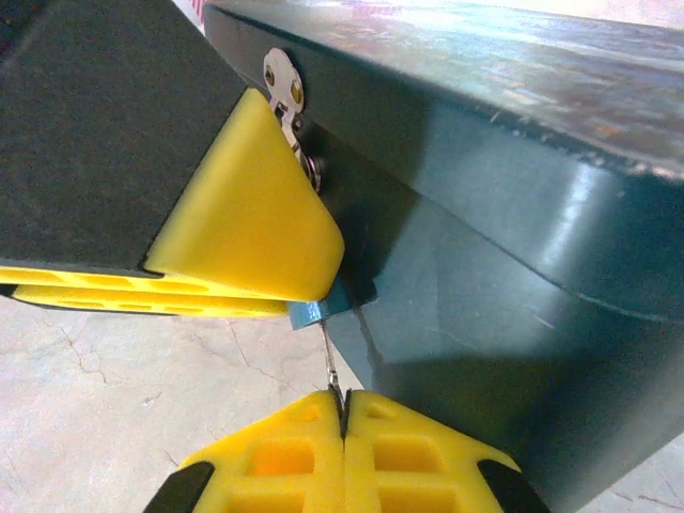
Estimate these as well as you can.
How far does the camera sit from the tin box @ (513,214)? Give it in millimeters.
48 mm
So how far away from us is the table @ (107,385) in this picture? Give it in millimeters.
219 mm
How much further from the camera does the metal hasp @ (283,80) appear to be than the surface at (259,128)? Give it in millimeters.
25 mm
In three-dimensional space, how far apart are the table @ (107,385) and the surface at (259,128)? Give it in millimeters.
205 mm
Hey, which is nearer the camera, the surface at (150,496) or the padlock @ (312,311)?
The padlock @ (312,311)
